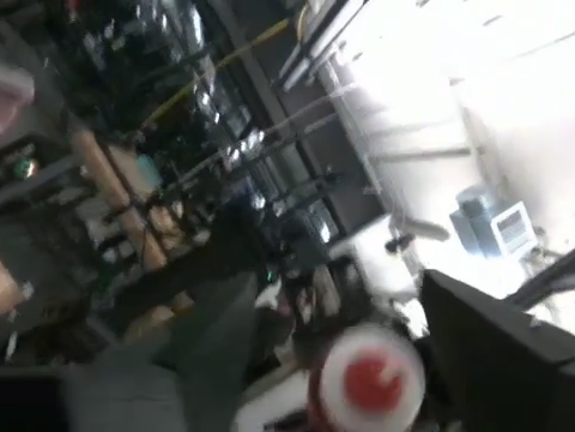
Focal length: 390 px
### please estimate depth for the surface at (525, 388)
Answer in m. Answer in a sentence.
From the viewpoint of this photo, the surface at (525, 388) is 0.06 m away.

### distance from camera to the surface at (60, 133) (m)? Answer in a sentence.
From the lens, the surface at (60, 133) is about 4.28 m away.

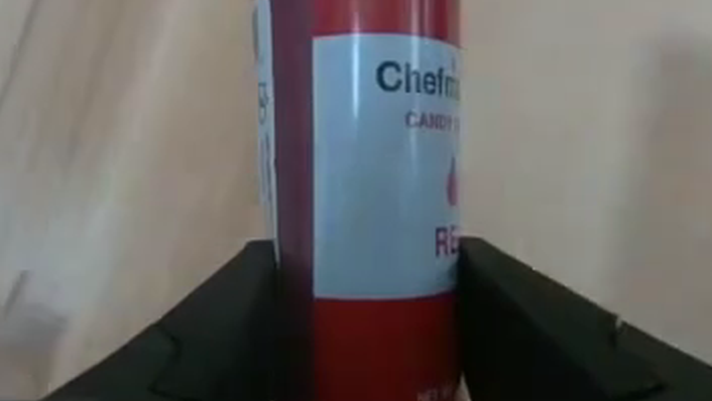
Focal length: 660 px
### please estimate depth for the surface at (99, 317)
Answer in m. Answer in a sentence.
From the viewpoint of this photo, the surface at (99, 317) is 0.15 m away.

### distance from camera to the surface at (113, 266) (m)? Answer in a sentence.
From the lens, the surface at (113, 266) is about 0.15 m away.

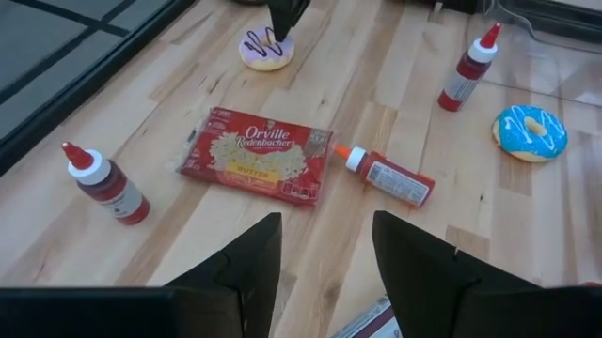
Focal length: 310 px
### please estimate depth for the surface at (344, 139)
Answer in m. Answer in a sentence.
From the viewpoint of this photo, the surface at (344, 139) is 0.40 m away.

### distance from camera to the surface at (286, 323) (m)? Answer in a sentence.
From the lens, the surface at (286, 323) is about 0.28 m away.

